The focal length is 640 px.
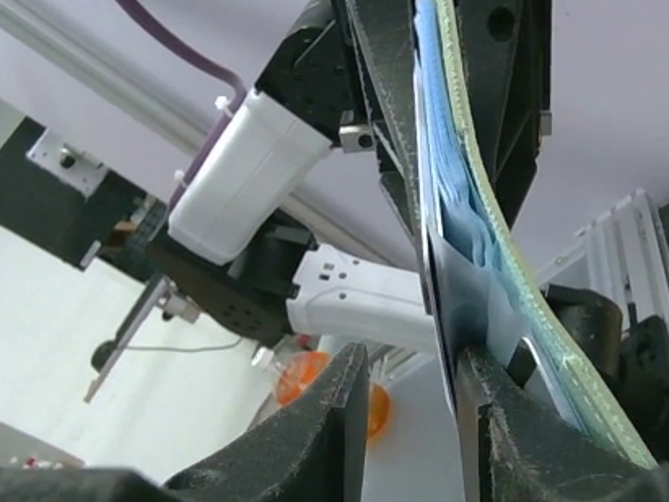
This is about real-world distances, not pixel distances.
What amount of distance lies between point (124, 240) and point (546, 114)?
10.869ft

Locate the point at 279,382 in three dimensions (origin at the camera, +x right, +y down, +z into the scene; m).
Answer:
(-0.078, 0.188, 0.924)

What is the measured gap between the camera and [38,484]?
0.118 feet

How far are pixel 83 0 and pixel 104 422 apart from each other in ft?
8.129

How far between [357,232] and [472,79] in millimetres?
667

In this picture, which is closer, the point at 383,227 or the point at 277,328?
the point at 277,328

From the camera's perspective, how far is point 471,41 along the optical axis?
183 mm

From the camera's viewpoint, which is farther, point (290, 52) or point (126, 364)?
point (126, 364)

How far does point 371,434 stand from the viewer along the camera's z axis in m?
0.928

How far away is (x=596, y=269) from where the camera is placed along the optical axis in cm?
70.4

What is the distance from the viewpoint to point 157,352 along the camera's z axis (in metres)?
3.117

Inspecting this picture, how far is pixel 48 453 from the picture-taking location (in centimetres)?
273.4

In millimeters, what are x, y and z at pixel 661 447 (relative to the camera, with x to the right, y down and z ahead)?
(264, 159, 481)

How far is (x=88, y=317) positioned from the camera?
305.3cm

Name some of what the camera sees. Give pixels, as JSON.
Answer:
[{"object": "dark card", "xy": [437, 299]}]

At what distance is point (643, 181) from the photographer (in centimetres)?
70.4

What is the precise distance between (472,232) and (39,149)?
121.2 cm
